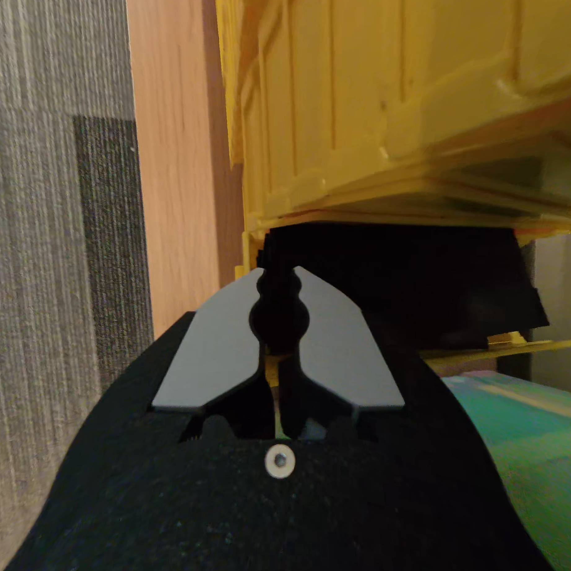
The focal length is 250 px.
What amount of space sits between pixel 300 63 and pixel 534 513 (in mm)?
303

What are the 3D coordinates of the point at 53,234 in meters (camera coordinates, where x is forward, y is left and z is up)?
(0.376, 0.353, 0.077)

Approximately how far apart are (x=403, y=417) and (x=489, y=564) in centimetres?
2.5

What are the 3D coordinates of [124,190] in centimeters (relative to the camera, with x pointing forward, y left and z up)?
(39.5, 25.5, 15.0)

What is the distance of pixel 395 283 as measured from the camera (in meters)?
0.165

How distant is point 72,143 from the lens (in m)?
0.377

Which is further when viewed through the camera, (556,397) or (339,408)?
(556,397)

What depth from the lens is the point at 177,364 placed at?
7.3 centimetres

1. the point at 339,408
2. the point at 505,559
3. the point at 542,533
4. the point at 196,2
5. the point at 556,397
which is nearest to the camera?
the point at 505,559

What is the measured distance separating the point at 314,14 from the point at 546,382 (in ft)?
2.043

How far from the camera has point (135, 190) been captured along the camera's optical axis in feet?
1.306

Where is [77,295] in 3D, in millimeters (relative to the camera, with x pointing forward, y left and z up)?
(387, 326, -17)

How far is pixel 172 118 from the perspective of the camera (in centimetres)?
32.4

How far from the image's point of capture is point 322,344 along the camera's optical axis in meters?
0.080

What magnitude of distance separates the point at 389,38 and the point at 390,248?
116 mm

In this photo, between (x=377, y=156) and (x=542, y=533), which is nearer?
(x=377, y=156)

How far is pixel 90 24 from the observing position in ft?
1.228

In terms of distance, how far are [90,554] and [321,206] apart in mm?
104

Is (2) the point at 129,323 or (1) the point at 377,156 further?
(2) the point at 129,323

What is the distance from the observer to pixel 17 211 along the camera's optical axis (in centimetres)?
36.4

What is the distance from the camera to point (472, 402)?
0.344 m

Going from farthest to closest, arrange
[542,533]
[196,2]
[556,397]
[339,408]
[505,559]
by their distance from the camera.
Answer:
[556,397] > [196,2] > [542,533] > [339,408] > [505,559]

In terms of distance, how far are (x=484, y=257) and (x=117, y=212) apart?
473 mm
